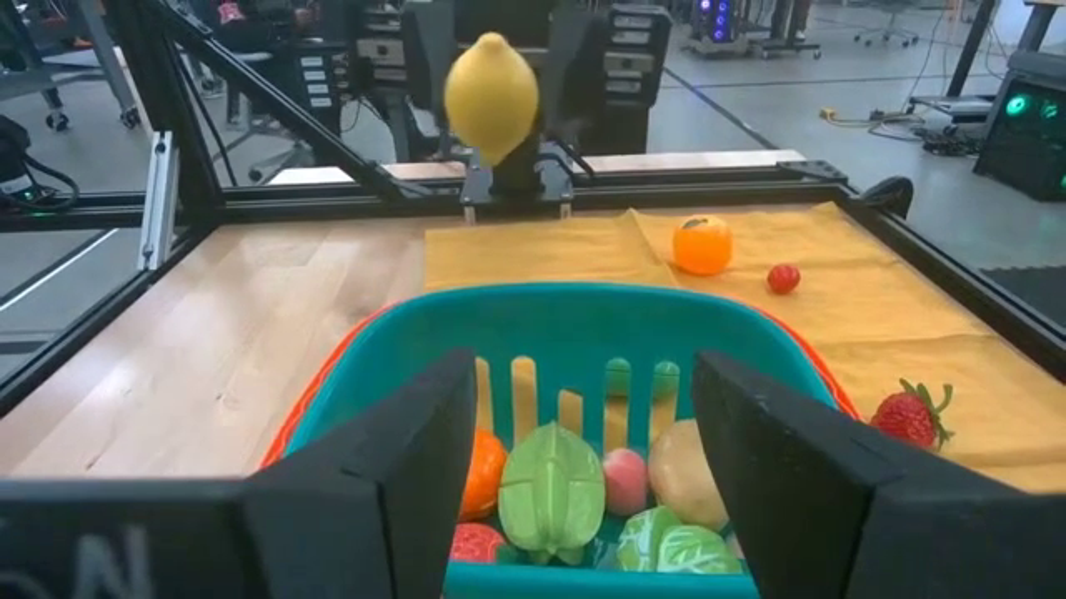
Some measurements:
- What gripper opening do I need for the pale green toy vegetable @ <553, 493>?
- 5.2 centimetres
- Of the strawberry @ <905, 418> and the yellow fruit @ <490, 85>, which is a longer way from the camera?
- the strawberry
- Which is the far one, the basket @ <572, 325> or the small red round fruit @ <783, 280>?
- the small red round fruit
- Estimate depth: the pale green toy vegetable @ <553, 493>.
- 24.8 centimetres
